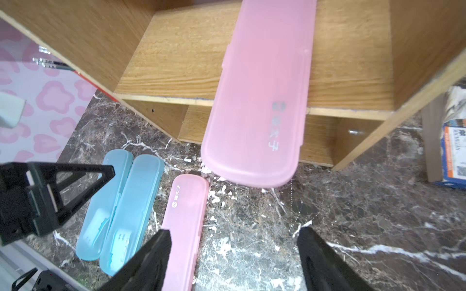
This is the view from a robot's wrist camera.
In the comparison of the teal case @ (125, 237) and the pink case @ (254, 131), the gripper's nearest is the pink case.
